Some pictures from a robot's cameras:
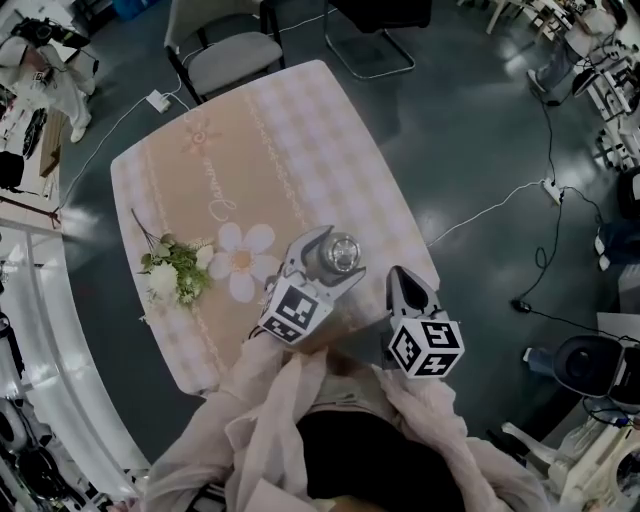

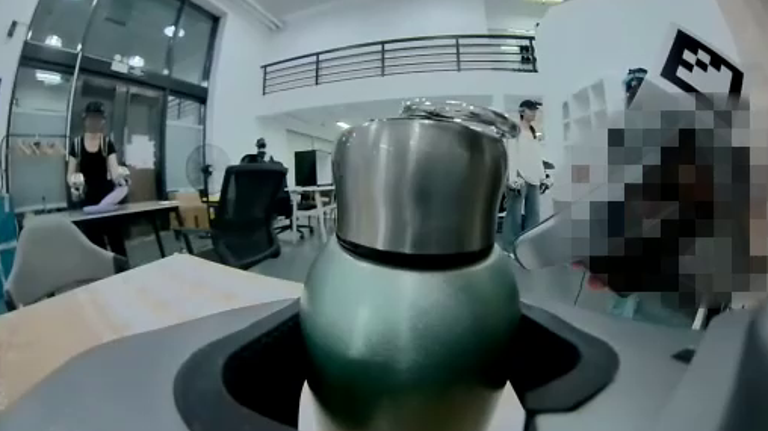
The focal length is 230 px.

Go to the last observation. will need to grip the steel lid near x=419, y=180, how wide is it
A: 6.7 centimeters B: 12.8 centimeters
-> A
